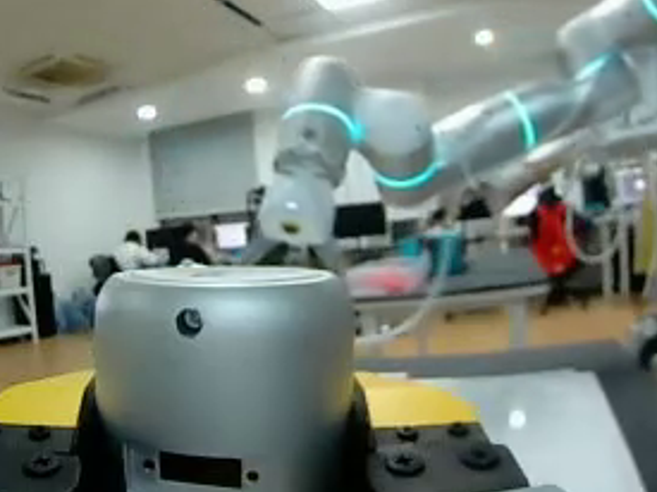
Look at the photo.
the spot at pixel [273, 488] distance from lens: 8.1 cm
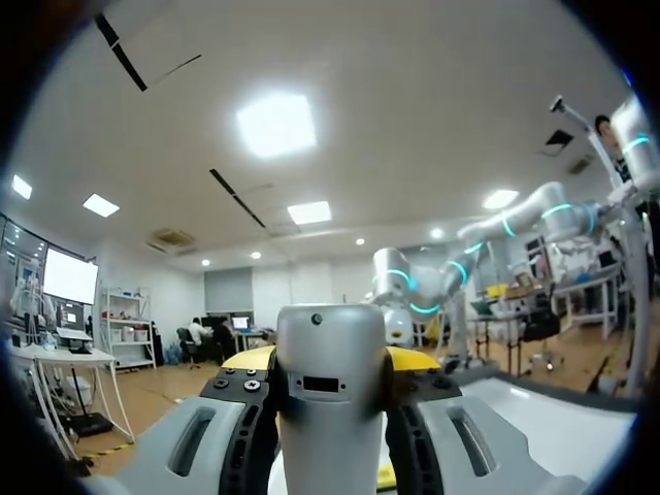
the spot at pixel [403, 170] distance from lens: 256.2 cm
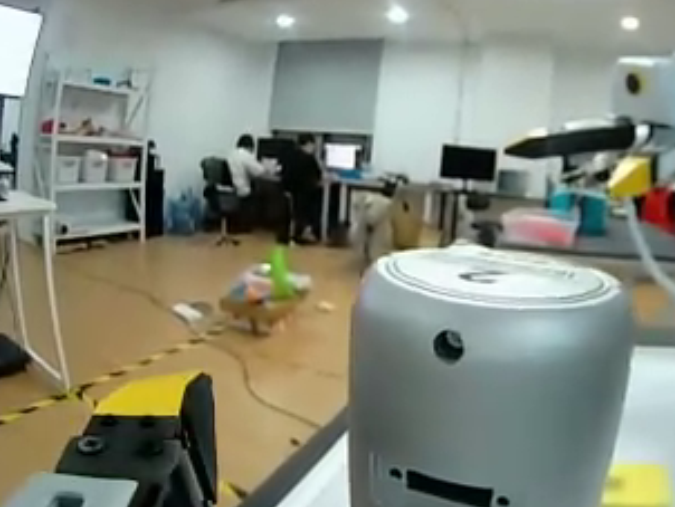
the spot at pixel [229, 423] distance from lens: 172.8 cm
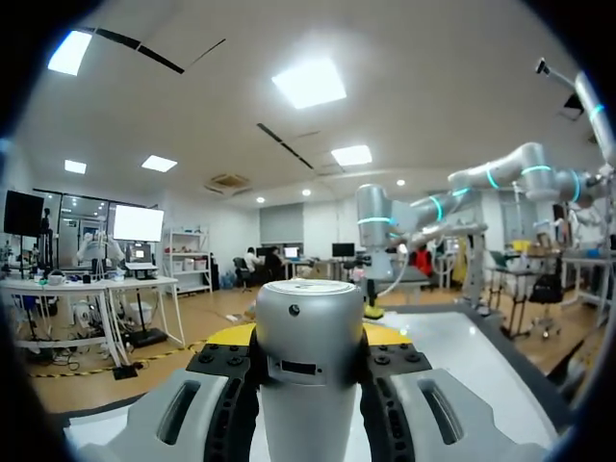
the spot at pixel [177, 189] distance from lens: 414.0 cm
